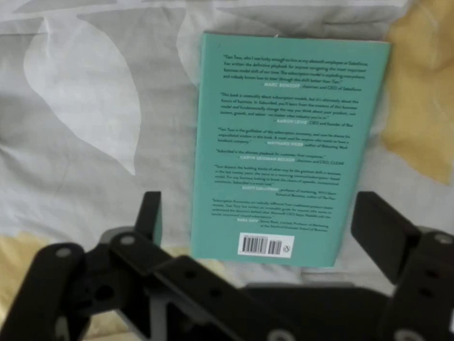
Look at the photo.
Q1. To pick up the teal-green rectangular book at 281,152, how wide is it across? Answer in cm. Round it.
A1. About 16 centimeters

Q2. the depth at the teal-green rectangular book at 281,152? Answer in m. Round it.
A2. About 0.35 meters

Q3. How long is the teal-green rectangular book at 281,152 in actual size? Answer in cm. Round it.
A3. About 24 centimeters

